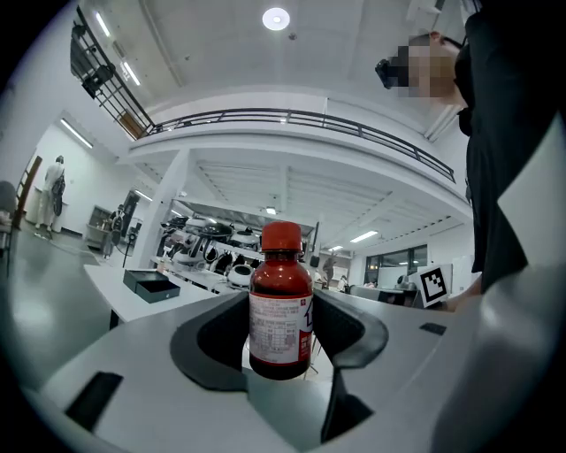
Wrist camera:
Which object lies further away from the lens, the point at column 340, row 270 or the small bottle at column 281, row 306?
1. the point at column 340, row 270
2. the small bottle at column 281, row 306
1.

Which object lies further away from the lens, the point at column 311, row 112 or the point at column 288, row 239?
1. the point at column 311, row 112
2. the point at column 288, row 239
1.

Which object lies further away from the lens, the point at column 198, row 137 or the point at column 278, row 217?
1. the point at column 278, row 217
2. the point at column 198, row 137
2.

Guess how far the point at column 321, row 145 is from the lens.
1. 2.58 m
2. 1.50 m
2.

